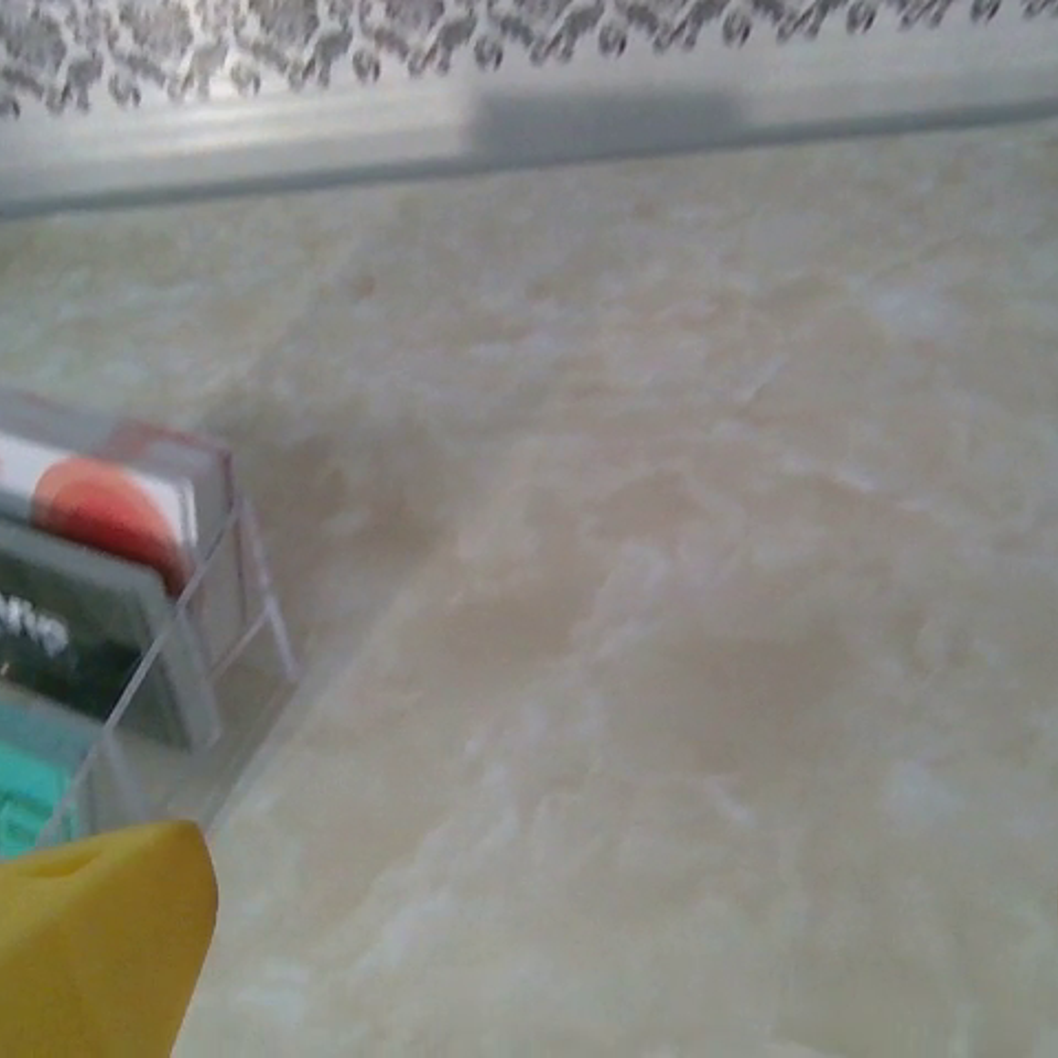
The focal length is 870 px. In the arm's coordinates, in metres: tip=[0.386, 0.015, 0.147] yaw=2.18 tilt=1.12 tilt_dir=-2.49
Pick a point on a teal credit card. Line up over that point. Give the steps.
Teal credit card: pixel (5, 759)
Going straight down, the gripper lands at: (688, 1054)
Error right in the picture ≈ -0.156 m
Error up in the picture ≈ 0.055 m
Picture right, in the arm's axes = (cos(yaw), sin(yaw)) = (cos(2.18), sin(2.18)) = (-0.572, 0.820)
Picture up, in the arm's axes = (-sin(yaw), cos(yaw)) = (-0.820, -0.572)
Move = error right × picture right + error up × picture up = -0.156 × (-0.572, 0.820) + 0.055 × (-0.820, -0.572) = (0.044, -0.159) m
Target = tip + move = (0.386, 0.015) + (0.044, -0.159) = (0.430, -0.144) m
Distance to move = √(0.044² + (-0.159)²) = 0.165 m
Lined up already (within 0.02 m)? 0.165 ≥ 0.02, so no
